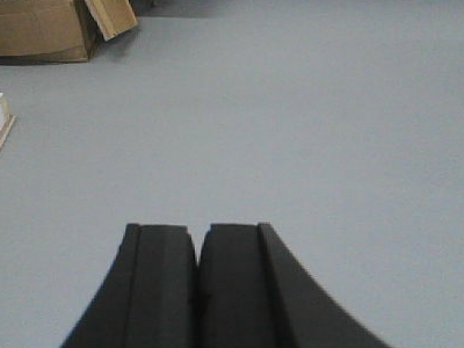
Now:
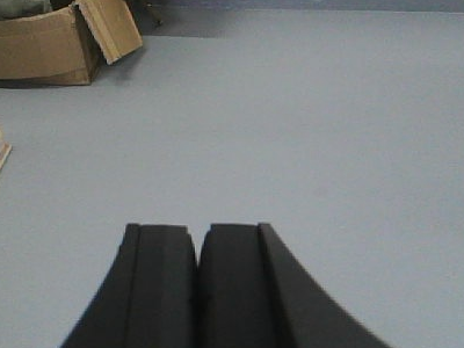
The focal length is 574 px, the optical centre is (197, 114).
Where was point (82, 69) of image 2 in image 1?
[81, 46]
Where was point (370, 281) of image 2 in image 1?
[349, 229]
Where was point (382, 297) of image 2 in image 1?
[359, 242]
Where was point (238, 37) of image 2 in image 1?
[228, 17]
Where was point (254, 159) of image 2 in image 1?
[243, 126]
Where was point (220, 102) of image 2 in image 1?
[212, 76]
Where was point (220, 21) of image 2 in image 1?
[211, 2]
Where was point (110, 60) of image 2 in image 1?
[107, 37]
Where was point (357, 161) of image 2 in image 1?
[339, 127]
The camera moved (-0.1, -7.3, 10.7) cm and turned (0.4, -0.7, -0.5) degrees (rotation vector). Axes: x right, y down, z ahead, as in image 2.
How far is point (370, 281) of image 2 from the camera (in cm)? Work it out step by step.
In image 1: (349, 229)
Lens distortion: small
Corrected for the turn = (349, 229) rotated by (-0.4, 0.7, 0.5) degrees = (356, 235)
Shift in y = 235 - 281 = -46 px
Pixels from centre = 235 - 114 = 121 px
Depth = (focal length × move down - pixels from centre × move ahead) / shift = (574 × (-7.3) - 121 × 10.7) / (-46) = (-4190.2 - 1294.7) / (-46) = -5484.9 / (-46) = 119.2 cm
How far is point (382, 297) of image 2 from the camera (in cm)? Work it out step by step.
In image 1: (359, 242)
Lens distortion: small
Corrected for the turn = (359, 242) rotated by (-0.4, 0.7, 0.5) degrees = (366, 248)
Shift in y = 248 - 297 = -49 px
Pixels from centre = 248 - 114 = 134 px
Depth = (focal length × move down - pixels from centre × move ahead) / shift = (574 × (-7.3) - 134 × 10.7) / (-49) = (-4190.2 - 1433.8) / (-49) = -5624 / (-49) = 114.8 cm
